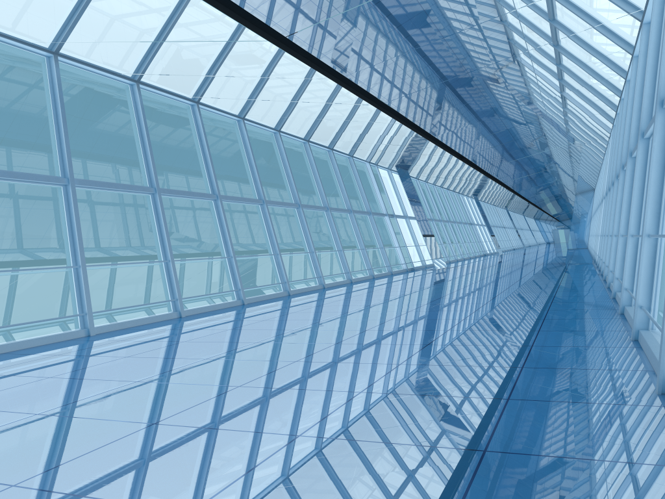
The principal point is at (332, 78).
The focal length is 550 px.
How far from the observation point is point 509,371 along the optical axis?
4.24 metres

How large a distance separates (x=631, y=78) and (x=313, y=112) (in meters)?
6.65

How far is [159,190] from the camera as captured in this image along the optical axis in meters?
10.4

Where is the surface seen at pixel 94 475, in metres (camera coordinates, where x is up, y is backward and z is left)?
(-1.90, -2.63, 1.14)

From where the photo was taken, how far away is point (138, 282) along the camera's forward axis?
43350 millimetres

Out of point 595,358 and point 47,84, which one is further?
point 47,84

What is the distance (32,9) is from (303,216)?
1024cm

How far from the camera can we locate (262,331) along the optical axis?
7.24 m

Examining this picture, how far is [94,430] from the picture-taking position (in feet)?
11.0

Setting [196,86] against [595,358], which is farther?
[196,86]

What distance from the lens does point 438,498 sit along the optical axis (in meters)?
2.20

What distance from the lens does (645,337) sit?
4.82 metres

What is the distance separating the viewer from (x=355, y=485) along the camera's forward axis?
2369 millimetres

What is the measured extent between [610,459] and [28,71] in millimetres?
59520

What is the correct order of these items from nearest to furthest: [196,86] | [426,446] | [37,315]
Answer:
1. [426,446]
2. [196,86]
3. [37,315]

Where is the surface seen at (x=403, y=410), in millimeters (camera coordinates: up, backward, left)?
(-2053, -3393, -439)

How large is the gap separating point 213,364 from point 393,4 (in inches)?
172

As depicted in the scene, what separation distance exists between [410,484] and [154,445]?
150 centimetres

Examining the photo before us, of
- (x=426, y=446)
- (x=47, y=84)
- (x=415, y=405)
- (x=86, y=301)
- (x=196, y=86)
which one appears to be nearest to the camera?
(x=426, y=446)

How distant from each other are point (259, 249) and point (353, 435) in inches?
1430

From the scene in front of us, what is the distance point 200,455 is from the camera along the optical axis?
9.28ft

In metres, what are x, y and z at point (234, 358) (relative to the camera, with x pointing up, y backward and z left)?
(-2.76, -5.40, 0.96)

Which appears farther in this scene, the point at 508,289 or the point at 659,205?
the point at 508,289
